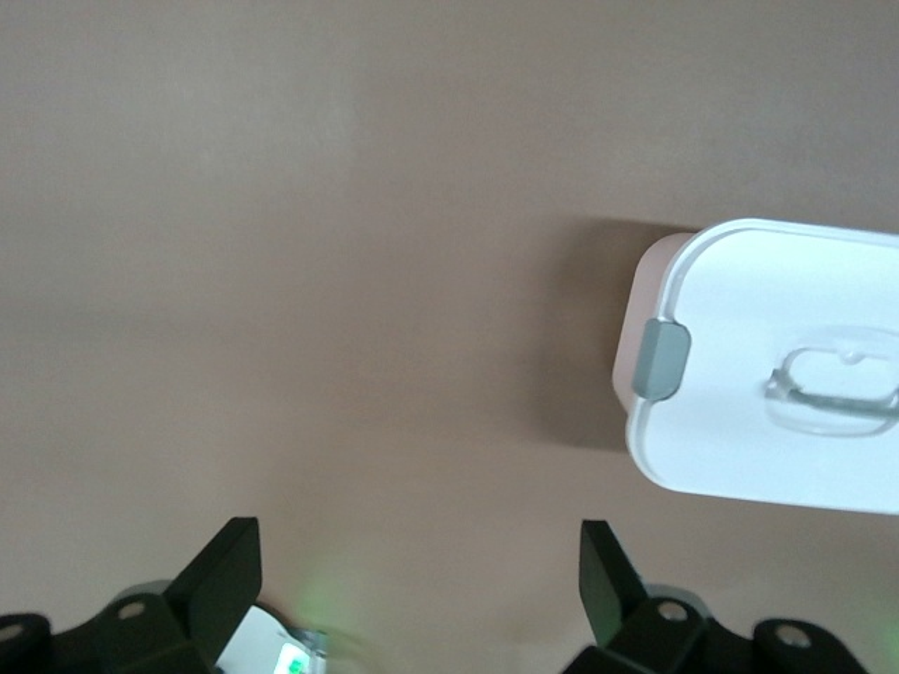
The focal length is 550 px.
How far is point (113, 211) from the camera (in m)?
0.540
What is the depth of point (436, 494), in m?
0.641
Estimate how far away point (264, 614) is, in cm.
67.3
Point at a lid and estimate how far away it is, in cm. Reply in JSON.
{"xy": [766, 378], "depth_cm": 44.2}
